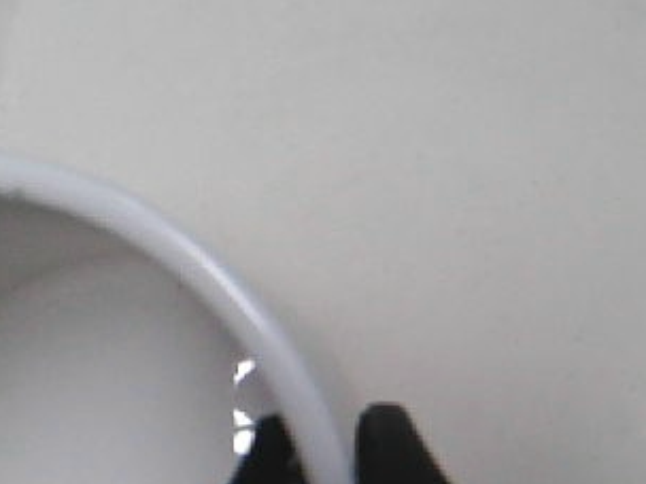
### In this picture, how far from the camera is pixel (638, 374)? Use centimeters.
About 22.7 cm.

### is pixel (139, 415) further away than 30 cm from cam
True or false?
False.

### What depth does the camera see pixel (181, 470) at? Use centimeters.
Somewhere near 16.6 cm.

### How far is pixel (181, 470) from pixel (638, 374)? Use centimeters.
Roughly 10.9 cm in a straight line.

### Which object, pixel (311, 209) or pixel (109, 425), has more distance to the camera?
That would be pixel (311, 209).

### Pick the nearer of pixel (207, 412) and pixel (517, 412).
Pixel (207, 412) is nearer the lens.

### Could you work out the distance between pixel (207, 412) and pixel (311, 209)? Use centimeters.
Around 6.5 cm, point to point.

